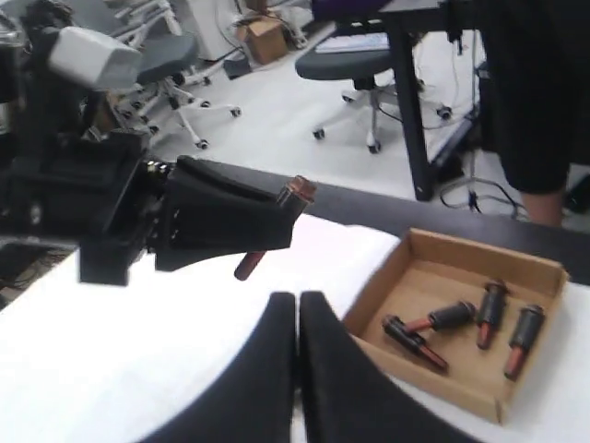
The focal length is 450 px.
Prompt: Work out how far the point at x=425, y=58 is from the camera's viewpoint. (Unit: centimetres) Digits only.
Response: 260.0

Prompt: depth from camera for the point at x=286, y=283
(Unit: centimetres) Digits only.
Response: 55.8

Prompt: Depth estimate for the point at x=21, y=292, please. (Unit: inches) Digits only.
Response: 65.2

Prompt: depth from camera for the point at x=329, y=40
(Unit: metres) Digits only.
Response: 2.029

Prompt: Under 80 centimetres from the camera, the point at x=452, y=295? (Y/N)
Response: Y.

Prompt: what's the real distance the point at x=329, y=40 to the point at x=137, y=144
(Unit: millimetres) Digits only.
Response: 1926

